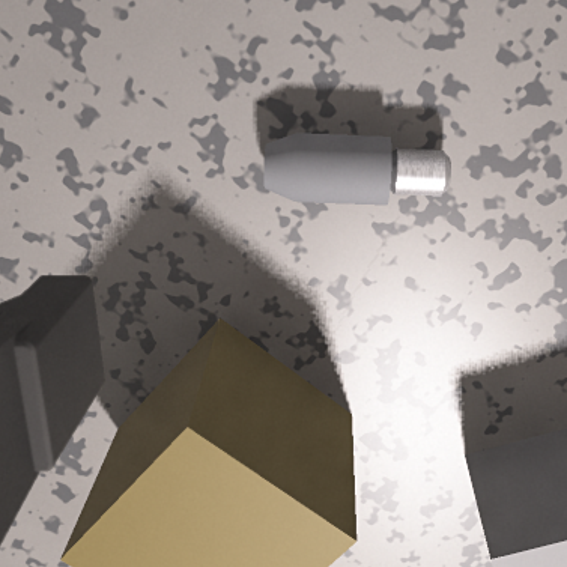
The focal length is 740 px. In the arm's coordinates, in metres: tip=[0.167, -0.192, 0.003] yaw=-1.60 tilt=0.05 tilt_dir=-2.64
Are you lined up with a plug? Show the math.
Plug: pixel (351, 169)
Going straight down, the gripper lands at: (347, 193)
Offset right in the image ≈ 0.001 m
Offset up in the image ≈ 0.011 m
Image right, in the arm's axes = (cos(yaw), sin(yaw)) = (cos(-1.60), sin(-1.60)) = (-0.029, -1.000)
Image up, in the arm's axes = (-sin(yaw), cos(yaw)) = (1.000, -0.029)
Move = offset right × image right + offset up × image up = 0.001 × (-0.029, -1.000) + 0.011 × (1.000, -0.029) = (0.011, -0.001) m
Target = tip + move = (0.167, -0.192) + (0.011, -0.001) = (0.178, -0.193) m
Length of the move = √(0.011² + (-0.001)²) = 0.011 m
Lined up (within 0.02 m)? 0.011 < 0.02, so yes
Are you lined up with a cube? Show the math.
Cube: pixel (221, 479)
Going straight down, the gripper lands at: (347, 193)
Offset right in the image ≈ -0.028 m
Offset up in the image ≈ -0.047 m
Image right, in the arm's axes = (cos(yaw), sin(yaw)) = (cos(-1.60), sin(-1.60)) = (-0.029, -1.000)
Image up, in the arm's axes = (-sin(yaw), cos(yaw)) = (1.000, -0.029)
Move = offset right × image right + offset up × image up = -0.028 × (-0.029, -1.000) + (-0.047) × (1.000, -0.029) = (-0.046, 0.029) m
Target = tip + move = (0.167, -0.192) + (-0.046, 0.029) = (0.121, -0.163) m
Length of the move = √((-0.046)² + 0.029²) = 0.054 m
Lined up (within 0.02 m)? 0.054 ≥ 0.02, so no
